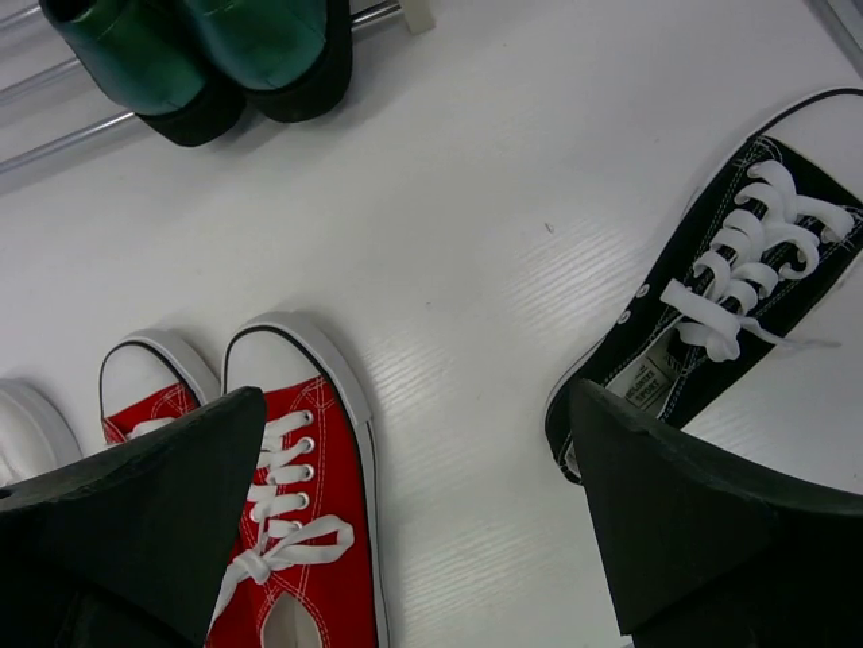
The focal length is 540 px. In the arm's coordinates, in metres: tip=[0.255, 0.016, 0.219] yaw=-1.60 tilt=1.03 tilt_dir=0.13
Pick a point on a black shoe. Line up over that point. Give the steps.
Black shoe: pixel (757, 250)
Where the gripper would land: (505, 398)
Gap right in the image ≈ 0.129 m
Gap up in the image ≈ 0.068 m
Image right, in the arm's axes = (cos(yaw), sin(yaw)) = (cos(-1.60), sin(-1.60)) = (-0.029, -1.000)
Image up, in the arm's axes = (-sin(yaw), cos(yaw)) = (1.000, -0.029)
Move = gap right · image right + gap up · image up = 0.129 · (-0.029, -1.000) + 0.068 · (1.000, -0.029) = (0.064, -0.131) m
Target = tip + move = (0.255, 0.016) + (0.064, -0.131) = (0.319, -0.115) m
Distance to move = √(0.064² + (-0.131)²) = 0.146 m
Lined up already (within 0.02 m)? 0.146 ≥ 0.02, so no
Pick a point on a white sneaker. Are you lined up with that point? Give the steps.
White sneaker: pixel (37, 442)
Where the gripper would land: (505, 398)
Gap right in the image ≈ -0.363 m
Gap up in the image ≈ -0.032 m
Image right, in the arm's axes = (cos(yaw), sin(yaw)) = (cos(-1.60), sin(-1.60)) = (-0.029, -1.000)
Image up, in the arm's axes = (-sin(yaw), cos(yaw)) = (1.000, -0.029)
Move = gap right · image right + gap up · image up = -0.363 · (-0.029, -1.000) + (-0.032) · (1.000, -0.029) = (-0.021, 0.364) m
Target = tip + move = (0.255, 0.016) + (-0.021, 0.364) = (0.234, 0.380) m
Distance to move = √((-0.021)² + 0.364²) = 0.365 m
Lined up (within 0.02 m)? 0.365 ≥ 0.02, so no
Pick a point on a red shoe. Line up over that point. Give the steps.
Red shoe: pixel (154, 378)
Where the gripper would land: (505, 398)
Gap right in the image ≈ -0.224 m
Gap up in the image ≈ 0.014 m
Image right, in the arm's axes = (cos(yaw), sin(yaw)) = (cos(-1.60), sin(-1.60)) = (-0.029, -1.000)
Image up, in the arm's axes = (-sin(yaw), cos(yaw)) = (1.000, -0.029)
Move = gap right · image right + gap up · image up = -0.224 · (-0.029, -1.000) + 0.014 · (1.000, -0.029) = (0.020, 0.224) m
Target = tip + move = (0.255, 0.016) + (0.020, 0.224) = (0.275, 0.240) m
Distance to move = √(0.020² + 0.224²) = 0.225 m
Lined up already (within 0.02 m)? 0.225 ≥ 0.02, so no
